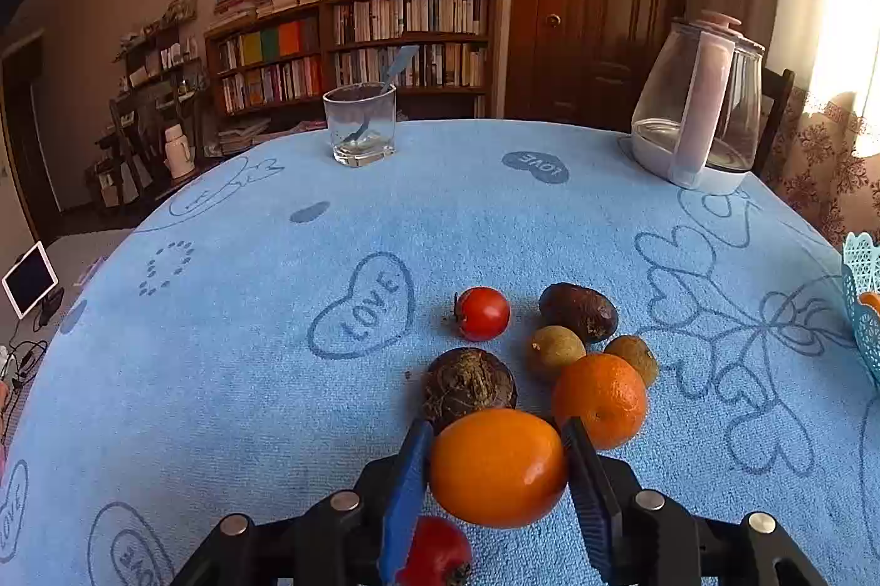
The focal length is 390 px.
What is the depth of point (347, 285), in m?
0.22
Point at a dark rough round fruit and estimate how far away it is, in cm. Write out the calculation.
Location: (467, 380)
Endpoints: (424, 398), (508, 370)
Size in the image = √((508 − 424)² + (398 − 370)²) = 89 px
True size ≈ 3.6 cm
Depth = focal length × true size ÷ size in the image = 390 × 3.6 ÷ 89 = 15.8 cm
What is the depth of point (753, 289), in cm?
24.0
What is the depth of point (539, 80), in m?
1.62
